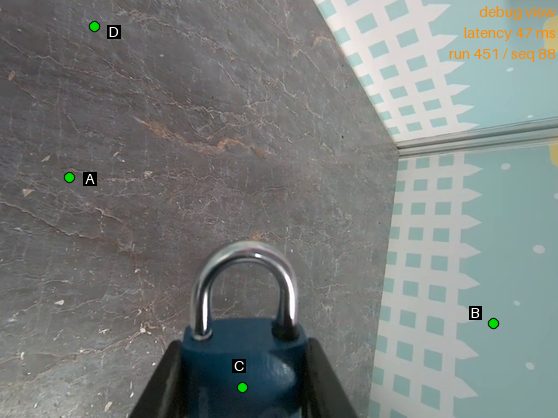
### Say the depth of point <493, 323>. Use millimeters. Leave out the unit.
596

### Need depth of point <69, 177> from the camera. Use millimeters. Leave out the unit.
193

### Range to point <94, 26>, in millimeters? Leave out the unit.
204

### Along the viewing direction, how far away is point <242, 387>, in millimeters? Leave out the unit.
84

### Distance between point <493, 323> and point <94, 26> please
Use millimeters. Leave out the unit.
734

